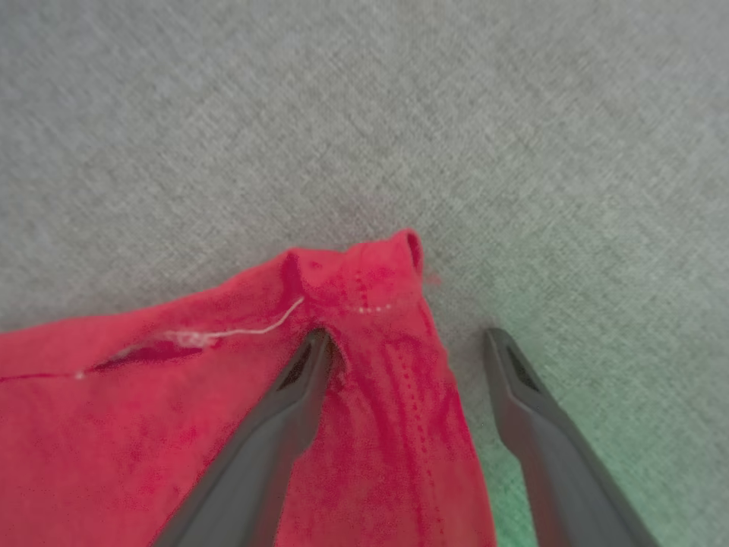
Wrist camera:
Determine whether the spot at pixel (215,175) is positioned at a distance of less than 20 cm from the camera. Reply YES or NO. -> YES.
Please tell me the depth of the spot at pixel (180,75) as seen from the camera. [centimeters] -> About 10.7 cm.
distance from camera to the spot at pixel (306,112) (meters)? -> Roughly 0.106 m from the viewpoint.
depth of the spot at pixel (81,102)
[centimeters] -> It's 11.0 cm away.
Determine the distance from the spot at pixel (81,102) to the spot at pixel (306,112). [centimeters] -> Straight line: 6.4 cm.
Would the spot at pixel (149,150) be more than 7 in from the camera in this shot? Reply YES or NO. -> NO.
